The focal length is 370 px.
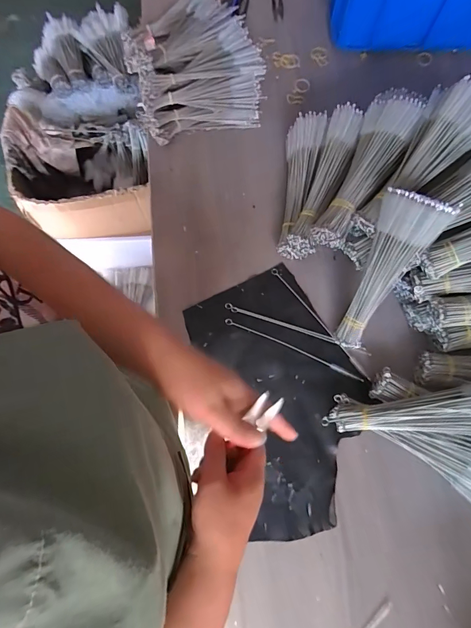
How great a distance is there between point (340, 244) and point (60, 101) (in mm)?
982

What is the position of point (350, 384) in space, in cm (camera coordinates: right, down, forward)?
(18.0, 11.1, 57.3)

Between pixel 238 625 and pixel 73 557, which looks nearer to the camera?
pixel 73 557

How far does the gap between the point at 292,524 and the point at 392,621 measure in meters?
0.177

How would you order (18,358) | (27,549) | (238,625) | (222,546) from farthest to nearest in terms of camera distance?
(238,625), (222,546), (18,358), (27,549)

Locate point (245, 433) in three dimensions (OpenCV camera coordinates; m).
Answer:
(0.009, 0.104, 0.320)

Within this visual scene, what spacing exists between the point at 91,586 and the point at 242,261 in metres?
0.545

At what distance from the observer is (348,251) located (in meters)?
0.557

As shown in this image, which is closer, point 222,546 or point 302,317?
point 222,546

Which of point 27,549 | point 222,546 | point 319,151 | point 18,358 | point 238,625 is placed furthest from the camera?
point 319,151

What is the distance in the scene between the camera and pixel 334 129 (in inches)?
23.52

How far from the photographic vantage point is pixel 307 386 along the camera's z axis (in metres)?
0.580

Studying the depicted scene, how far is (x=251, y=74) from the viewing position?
651mm

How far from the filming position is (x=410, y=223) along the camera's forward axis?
0.471 meters

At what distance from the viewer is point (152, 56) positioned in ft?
2.128

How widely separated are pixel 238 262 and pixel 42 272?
1.217 feet

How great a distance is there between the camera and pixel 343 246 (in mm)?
555

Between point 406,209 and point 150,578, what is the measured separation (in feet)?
1.550

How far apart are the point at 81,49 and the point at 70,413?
1.242 metres

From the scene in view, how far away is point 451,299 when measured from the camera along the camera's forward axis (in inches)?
20.96

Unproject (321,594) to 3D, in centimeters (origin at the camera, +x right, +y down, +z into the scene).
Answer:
(11.9, 39.1, 50.9)

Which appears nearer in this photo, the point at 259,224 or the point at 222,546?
the point at 222,546

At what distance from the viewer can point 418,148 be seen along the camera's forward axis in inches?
20.97
